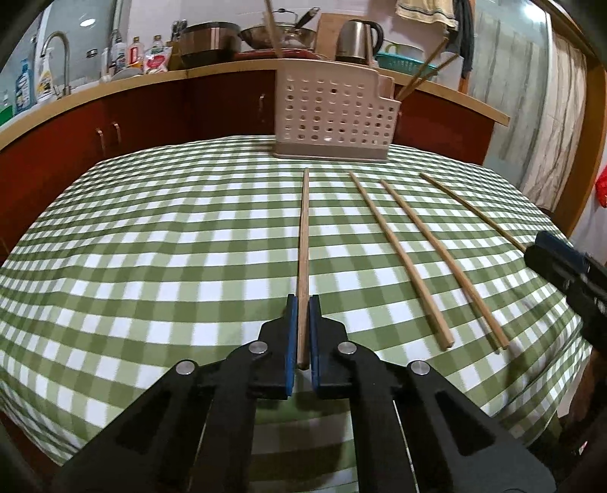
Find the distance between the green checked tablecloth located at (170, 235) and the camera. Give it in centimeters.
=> 17.1
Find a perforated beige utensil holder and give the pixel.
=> (334, 114)
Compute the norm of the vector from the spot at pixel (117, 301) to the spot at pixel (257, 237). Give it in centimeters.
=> 11.7
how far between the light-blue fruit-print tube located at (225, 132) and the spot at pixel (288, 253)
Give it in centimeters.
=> no light-blue fruit-print tube in view
